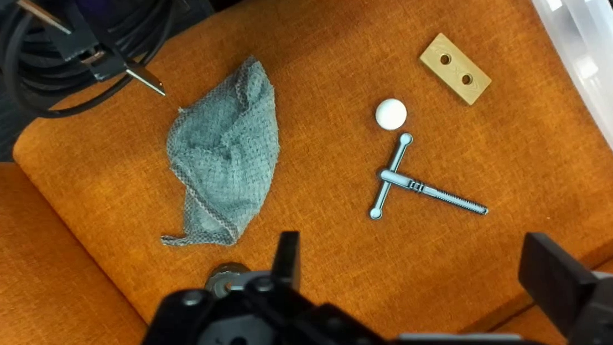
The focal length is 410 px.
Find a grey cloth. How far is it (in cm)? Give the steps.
Pixel: (227, 157)
Opposite edges: (217, 244), (226, 77)
Span in the image = sqrt((226 - 217)^2 + (244 - 77)^2) = 167 px
Physical span ≈ 20.5 cm
Depth = focal length * physical span / span in the image = 410 * 20.5 / 167 = 50.3 cm
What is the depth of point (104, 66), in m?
0.25
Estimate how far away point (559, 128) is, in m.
0.53
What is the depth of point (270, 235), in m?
0.52
